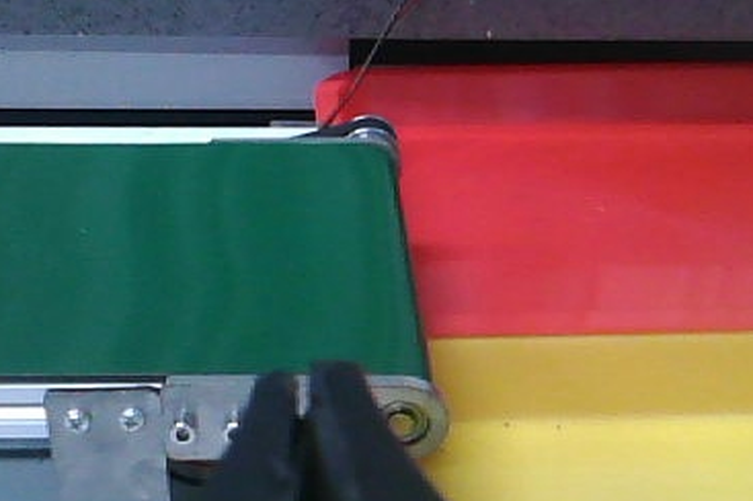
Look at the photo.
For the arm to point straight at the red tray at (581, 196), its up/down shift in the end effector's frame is 12.1 centimetres down.
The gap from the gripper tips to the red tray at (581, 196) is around 42.3 centimetres.
